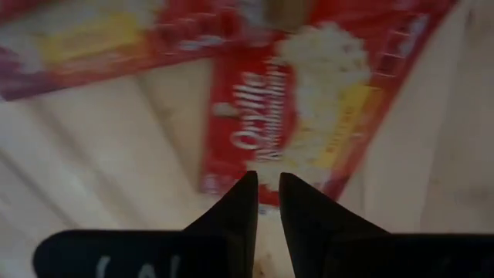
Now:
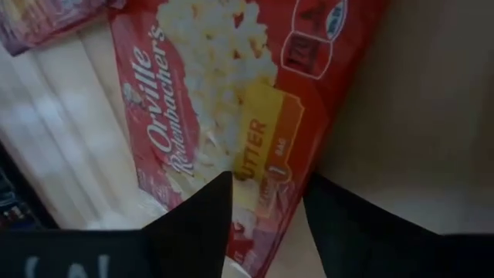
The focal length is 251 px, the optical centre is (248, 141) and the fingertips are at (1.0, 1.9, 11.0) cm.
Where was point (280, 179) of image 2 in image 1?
[358, 139]
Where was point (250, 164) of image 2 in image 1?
[337, 136]
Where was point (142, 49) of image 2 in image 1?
[256, 76]
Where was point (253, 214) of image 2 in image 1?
[330, 169]
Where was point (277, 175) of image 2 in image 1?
[356, 137]
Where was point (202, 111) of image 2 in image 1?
[308, 109]
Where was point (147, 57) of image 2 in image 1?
[263, 79]
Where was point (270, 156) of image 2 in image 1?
[355, 126]
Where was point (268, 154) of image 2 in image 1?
[354, 126]
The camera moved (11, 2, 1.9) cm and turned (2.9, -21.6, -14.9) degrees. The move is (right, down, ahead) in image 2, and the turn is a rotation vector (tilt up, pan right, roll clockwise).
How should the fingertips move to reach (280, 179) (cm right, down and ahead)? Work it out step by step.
Same point in image 1: (358, 139)
Lens distortion: small
With the camera's turn undone = (358, 139) rotated by (-2.9, 21.6, 14.9) degrees = (494, 205)
Parallax in x = 494 - 280 = 214 px
Pixels from centre = 494 - 248 = 246 px
Depth = (focal length * move right - pixels from centre * move ahead) / parallax = (251 * 11 - 246 * 1.9) / 214 = (2761 - 467.4) / 214 = 2293.6 / 214 = 10.7 cm
Right of the camera = (x - centre x) * depth / focal length = (280 - 248) * 10.7 / 251 = 1.4 cm
Down from the camera = (y - centre y) * depth / focal length = (179 - 141) * 10.7 / 251 = 1.6 cm
Offset = (right, down, depth) - fingertips = (1.4, 1.6, 10.7) - (1.0, 1.9, 11.0) = (0.4, -0.3, -0.3) cm
Between the fingers? yes
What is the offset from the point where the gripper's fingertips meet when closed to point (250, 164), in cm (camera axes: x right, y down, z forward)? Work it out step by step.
Same point in image 1: (337, 136)
Lens distortion: small
With the camera's turn undone = (337, 136) rotated by (-2.9, 21.6, 14.9) degrees = (462, 192)
Parallax in x = 462 - 250 = 212 px
Pixels from centre = 462 - 248 = 214 px
Depth = (focal length * move right - pixels from centre * move ahead) / parallax = (251 * 11 - 214 * 1.9) / 212 = (2761 - 406.6) / 212 = 2354.4 / 212 = 11.1 cm
Right of the camera = (x - centre x) * depth / focal length = (250 - 248) * 11.1 / 251 = 0.1 cm
Down from the camera = (y - centre y) * depth / focal length = (164 - 141) * 11.1 / 251 = 1.0 cm
Offset = (right, down, depth) - fingertips = (0.1, 1.0, 11.1) - (1.0, 1.9, 11.0) = (-0.9, -0.9, 0.1) cm
Between the fingers? yes
